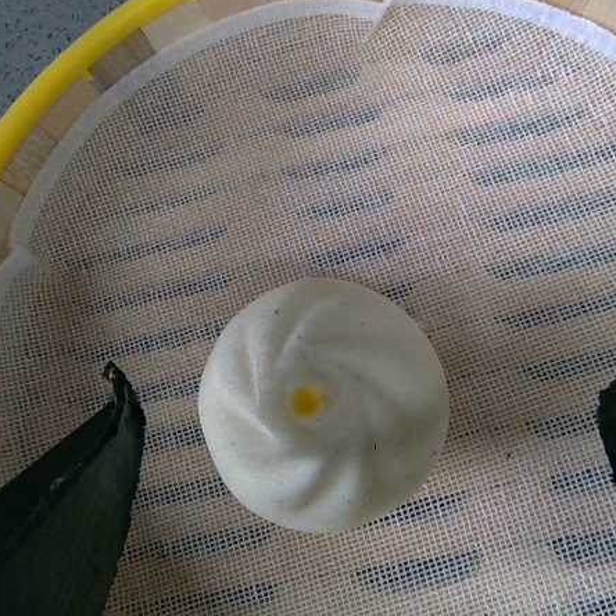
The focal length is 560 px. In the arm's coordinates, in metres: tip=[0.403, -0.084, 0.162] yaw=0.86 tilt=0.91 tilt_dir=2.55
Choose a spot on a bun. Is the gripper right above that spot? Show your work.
Bun: pixel (325, 423)
Spot straight below the gripper: (366, 416)
Error right in the image ≈ -0.008 m
Error up in the image ≈ -0.002 m
Image right, in the arm's axes = (cos(yaw), sin(yaw)) = (cos(0.86), sin(0.86)) = (0.652, 0.758)
Image up, in the arm's axes = (-sin(yaw), cos(yaw)) = (-0.758, 0.652)
Move = error right × image right + error up × image up = -0.008 × (0.652, 0.758) + (-0.002) × (-0.758, 0.652) = (-0.004, -0.007) m
Target = tip + move = (0.403, -0.084) + (-0.004, -0.007) = (0.399, -0.091) m
Length of the move = √((-0.004)² + (-0.007)²) = 0.008 m
Lined up (within 0.02 m)? 0.008 < 0.02, so yes
